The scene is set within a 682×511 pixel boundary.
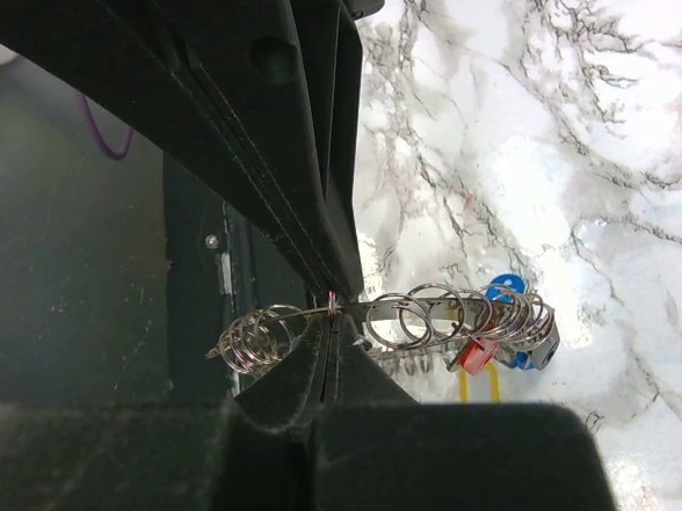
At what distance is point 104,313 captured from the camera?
1.320ft

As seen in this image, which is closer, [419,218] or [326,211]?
[326,211]

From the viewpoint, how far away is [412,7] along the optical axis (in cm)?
38.8

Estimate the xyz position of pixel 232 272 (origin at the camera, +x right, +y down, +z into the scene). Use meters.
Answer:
(-0.086, 0.014, 0.365)

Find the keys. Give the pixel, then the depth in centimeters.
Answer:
(480,355), 18.5 centimeters

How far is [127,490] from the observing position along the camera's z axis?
0.099 ft

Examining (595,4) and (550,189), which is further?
(595,4)

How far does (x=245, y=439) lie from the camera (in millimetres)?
41

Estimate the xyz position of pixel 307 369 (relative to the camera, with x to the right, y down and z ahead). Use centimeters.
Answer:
(-0.7, 2.4, 9.6)

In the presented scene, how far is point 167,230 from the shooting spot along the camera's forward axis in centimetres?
40.5

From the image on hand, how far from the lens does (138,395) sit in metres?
0.362

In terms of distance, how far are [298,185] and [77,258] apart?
0.411m

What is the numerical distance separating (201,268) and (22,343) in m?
0.203

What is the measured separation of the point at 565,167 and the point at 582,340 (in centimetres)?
11.4

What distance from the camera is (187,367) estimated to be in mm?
354

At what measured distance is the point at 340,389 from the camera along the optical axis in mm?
84

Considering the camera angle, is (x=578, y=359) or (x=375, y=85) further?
(x=375, y=85)

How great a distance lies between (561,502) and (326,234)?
94 millimetres
